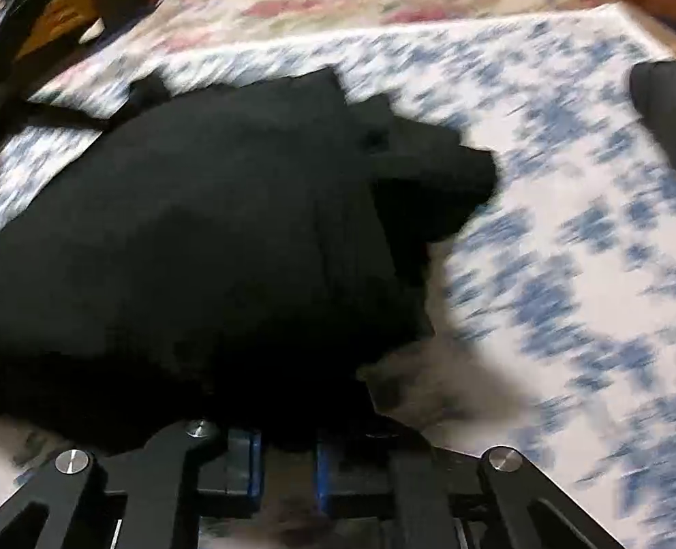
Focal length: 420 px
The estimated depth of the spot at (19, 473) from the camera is 150 mm.
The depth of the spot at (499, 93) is 340 mm.
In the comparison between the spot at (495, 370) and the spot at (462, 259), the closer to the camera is the spot at (495, 370).
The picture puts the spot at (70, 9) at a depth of 1158 mm.
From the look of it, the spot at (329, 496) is 74 mm from the camera.
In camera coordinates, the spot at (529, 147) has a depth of 281 mm.
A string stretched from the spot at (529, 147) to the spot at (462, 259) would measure 135 mm.
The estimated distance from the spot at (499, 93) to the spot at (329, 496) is 371 mm.
